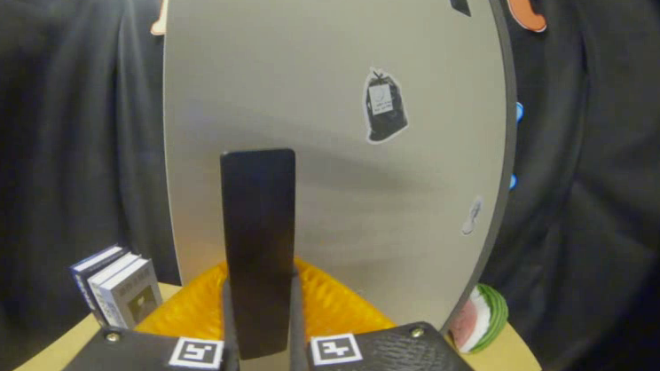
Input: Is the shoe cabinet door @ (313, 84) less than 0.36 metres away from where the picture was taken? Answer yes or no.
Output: Yes.
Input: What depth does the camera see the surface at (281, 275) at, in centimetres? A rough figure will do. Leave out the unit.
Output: 13
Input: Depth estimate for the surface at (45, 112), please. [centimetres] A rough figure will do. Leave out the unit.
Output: 46
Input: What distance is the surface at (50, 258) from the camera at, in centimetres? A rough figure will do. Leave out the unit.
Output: 50
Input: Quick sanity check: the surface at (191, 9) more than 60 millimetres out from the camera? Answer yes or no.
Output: Yes.
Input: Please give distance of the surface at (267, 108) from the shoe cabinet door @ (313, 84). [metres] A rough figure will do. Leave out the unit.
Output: 0.03
